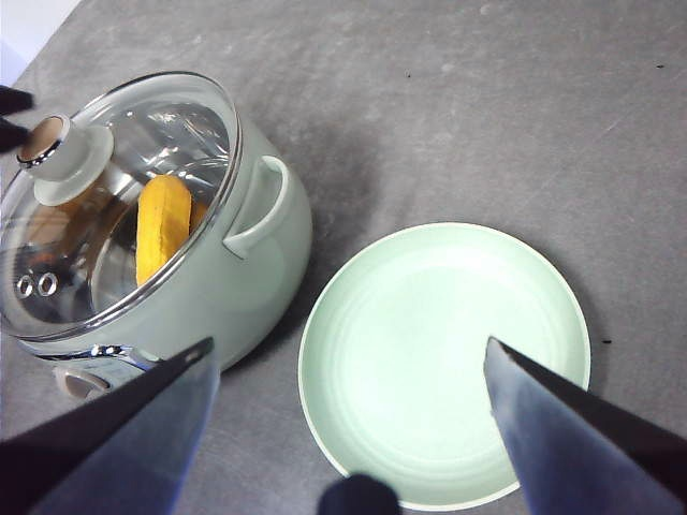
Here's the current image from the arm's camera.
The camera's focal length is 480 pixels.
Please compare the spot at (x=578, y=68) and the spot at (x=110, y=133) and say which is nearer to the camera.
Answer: the spot at (x=110, y=133)
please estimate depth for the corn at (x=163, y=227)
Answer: 0.403 m
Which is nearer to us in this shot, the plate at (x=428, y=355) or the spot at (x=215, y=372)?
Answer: the spot at (x=215, y=372)
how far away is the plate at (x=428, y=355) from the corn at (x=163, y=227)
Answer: 0.239 m
